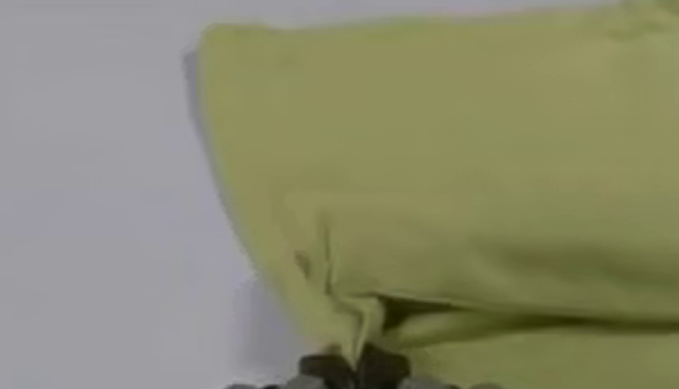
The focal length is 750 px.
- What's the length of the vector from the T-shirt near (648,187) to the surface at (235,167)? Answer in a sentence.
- Taking depth into account, the T-shirt near (648,187) and the surface at (235,167) are 17.5 centimetres apart.
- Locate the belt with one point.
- No belt in view, so I can't say.
